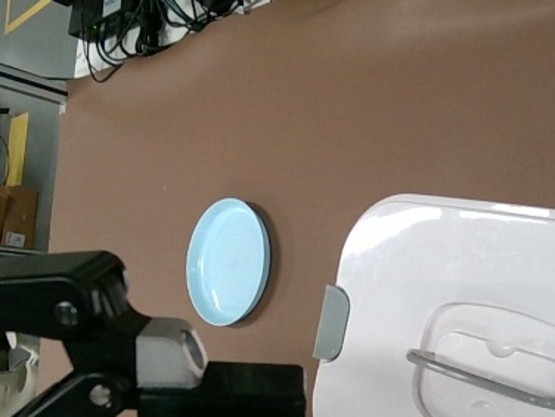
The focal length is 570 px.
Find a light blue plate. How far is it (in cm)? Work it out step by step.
Pixel: (231, 252)
Edge pixels: (228, 198), (228, 324)
Span in the image = 324 - 198 = 126 px
True span ≈ 17.7 cm
Depth = focal length × true span / span in the image = 570 × 17.7 / 126 = 80.1 cm
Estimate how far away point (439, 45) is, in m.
0.619
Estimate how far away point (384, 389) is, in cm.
44.9
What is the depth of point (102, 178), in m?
1.105
